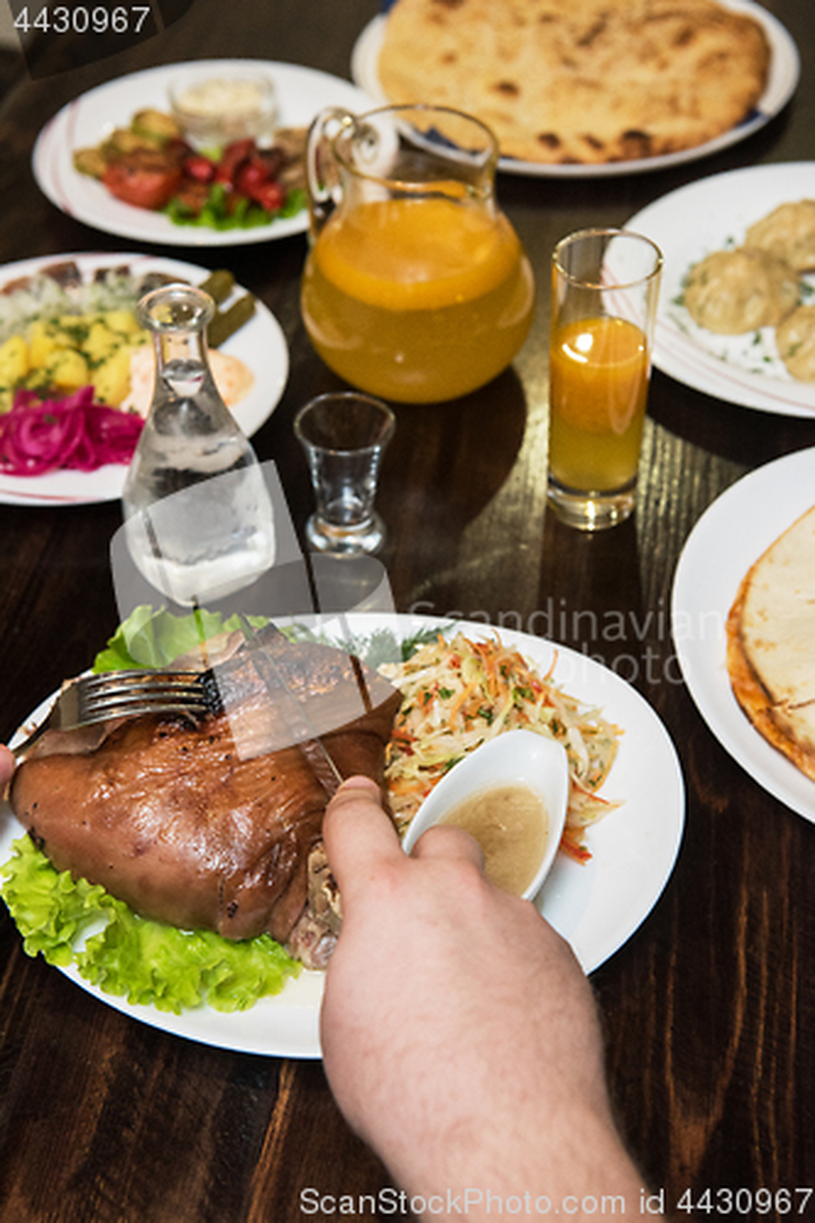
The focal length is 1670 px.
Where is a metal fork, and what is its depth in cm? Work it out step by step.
Position in the image: (126, 700)
Endpoints: (13, 749), (214, 683)
Size in pixels = sqrt((214 - 13)^2 + (749 - 683)^2) = 212 px
Actual size: about 10.3 cm
Depth = focal length * actual size / size in pixels = 1670 * 10.3 / 212 = 81.1 cm
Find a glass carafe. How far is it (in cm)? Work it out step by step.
Position in the image: (194, 468)
Endpoints: (172, 284), (209, 600)
Size in pixels = sqrt((209 - 172)^2 + (600 - 284)^2) = 318 px
Actual size: about 17.9 cm
Depth = focal length * actual size / size in pixels = 1670 * 17.9 / 318 = 94.0 cm
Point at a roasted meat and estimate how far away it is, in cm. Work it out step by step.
Position in the image: (211, 801)
Endpoints: (50, 854), (387, 737)
Size in pixels = sqrt((387 - 50)^2 + (854 - 737)^2) = 357 px
Actual size: about 17.1 cm
Depth = focal length * actual size / size in pixels = 1670 * 17.1 / 357 = 80.0 cm
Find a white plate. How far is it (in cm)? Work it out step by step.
Position in the image: (121, 113)
Endpoints: (37, 182), (365, 96)
Size in pixels = sqrt((365 - 37)^2 + (182 - 96)^2) = 339 px
Actual size: about 26.2 cm
Depth = focal length * actual size / size in pixels = 1670 * 26.2 / 339 = 129.1 cm
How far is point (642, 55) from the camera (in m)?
1.34
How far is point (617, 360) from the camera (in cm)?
95.1
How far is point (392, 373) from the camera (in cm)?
103.4
